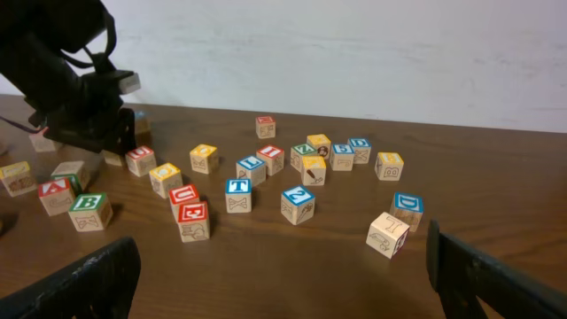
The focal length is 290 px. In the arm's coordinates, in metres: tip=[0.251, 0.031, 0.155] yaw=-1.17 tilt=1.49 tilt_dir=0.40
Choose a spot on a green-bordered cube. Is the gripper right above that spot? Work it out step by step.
Green-bordered cube: at (91, 208)
Where the gripper would land: below the image
Gap right in the image ≈ -0.206 m
Gap up in the image ≈ 0.177 m
Image right, in the arm's axes = (cos(yaw), sin(yaw)) = (cos(-1.17), sin(-1.17)) = (0.390, -0.921)
Image up, in the arm's axes = (-sin(yaw), cos(yaw)) = (0.921, 0.390)
Move = gap right × image right + gap up × image up = -0.206 × (0.390, -0.921) + 0.177 × (0.921, 0.390) = (0.083, 0.259) m
Target = tip + move = (0.251, 0.031) + (0.083, 0.259) = (0.334, 0.290) m
Length of the move = √(0.083² + 0.259²) = 0.272 m
Lined up (within 0.02 m)? 0.272 ≥ 0.02, so no
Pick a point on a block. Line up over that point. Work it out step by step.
Block: at (388, 229)
Where the gripper would land: below the image
Gap right in the image ≈ 0.111 m
Gap up in the image ≈ 0.158 m
Image right, in the arm's axes = (cos(yaw), sin(yaw)) = (cos(-1.17), sin(-1.17)) = (0.390, -0.921)
Image up, in the arm's axes = (-sin(yaw), cos(yaw)) = (0.921, 0.390)
Move = gap right × image right + gap up × image up = 0.111 × (0.390, -0.921) + 0.158 × (0.921, 0.390) = (0.189, -0.041) m
Target = tip + move = (0.251, 0.031) + (0.189, -0.041) = (0.440, -0.010) m
Length of the move = √(0.189² + (-0.041)²) = 0.193 m
Lined up already (within 0.02 m)? 0.193 ≥ 0.02, so no
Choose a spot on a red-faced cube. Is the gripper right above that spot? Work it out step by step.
Red-faced cube: at (270, 154)
Where the gripper would land: below the image
Gap right in the image ≈ -0.017 m
Gap up in the image ≈ 0.299 m
Image right, in the arm's axes = (cos(yaw), sin(yaw)) = (cos(-1.17), sin(-1.17)) = (0.390, -0.921)
Image up, in the arm's axes = (-sin(yaw), cos(yaw)) = (0.921, 0.390)
Move = gap right × image right + gap up × image up = -0.017 × (0.390, -0.921) + 0.299 × (0.921, 0.390) = (0.269, 0.132) m
Target = tip + move = (0.251, 0.031) + (0.269, 0.132) = (0.520, 0.163) m
Length of the move = √(0.269² + 0.132²) = 0.300 m
Lined up (within 0.02 m)? 0.300 ≥ 0.02, so no
